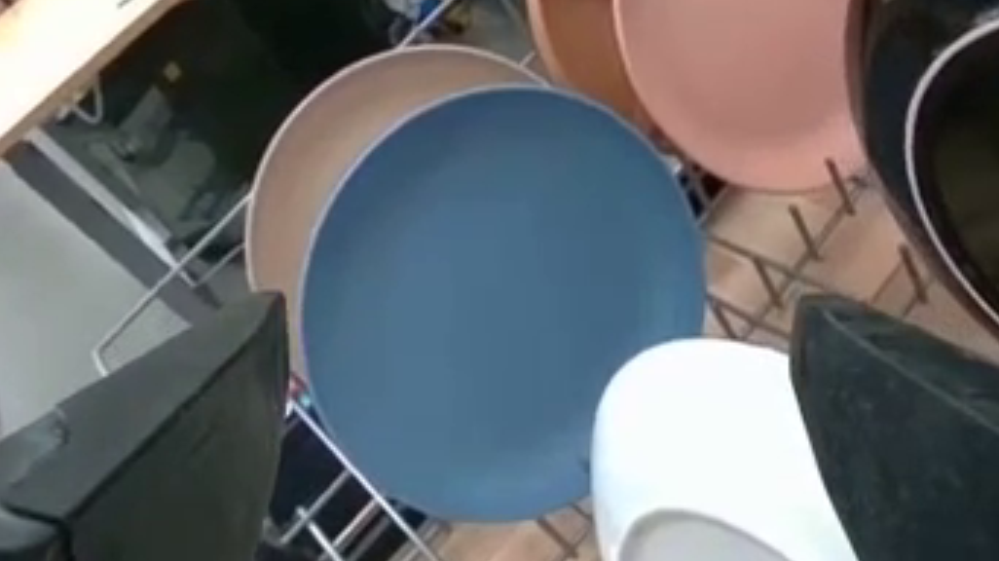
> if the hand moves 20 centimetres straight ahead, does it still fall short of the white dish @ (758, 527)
no
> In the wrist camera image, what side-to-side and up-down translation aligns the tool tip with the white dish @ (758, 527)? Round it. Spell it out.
right by six centimetres, down by eleven centimetres
